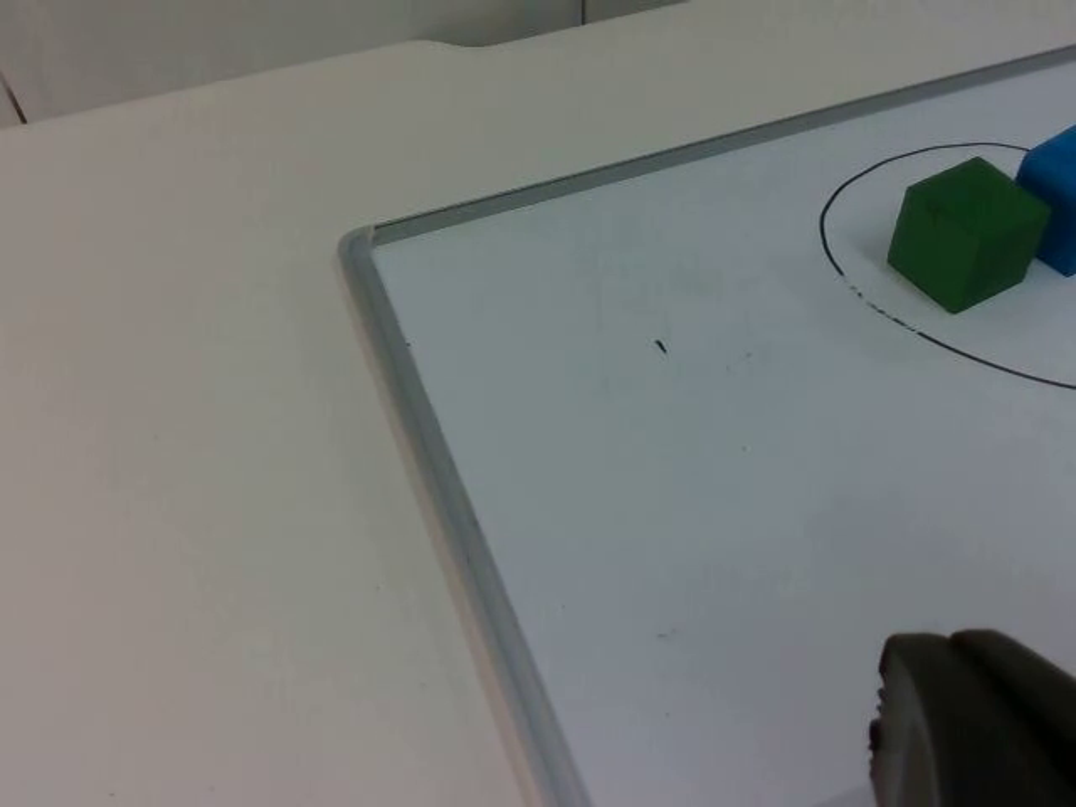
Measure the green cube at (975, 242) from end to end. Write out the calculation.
True size ≈ 7.7 cm
Edge pixels: (906, 191), (1023, 277)
Size in pixels = √((1023 - 906)² + (277 - 191)²) = 145 px
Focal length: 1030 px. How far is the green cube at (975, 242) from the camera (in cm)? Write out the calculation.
Distance from the camera = focal length · true size / size in pixels = 1030 · 7.7 / 145 = 54.7 cm
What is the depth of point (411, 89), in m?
0.693
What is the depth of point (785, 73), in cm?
69.1
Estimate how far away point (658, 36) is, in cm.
72.8
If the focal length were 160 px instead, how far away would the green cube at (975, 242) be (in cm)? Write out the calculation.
Distance from the camera = focal length · true size / size in pixels = 160 · 7.7 / 145 = 8.5 cm
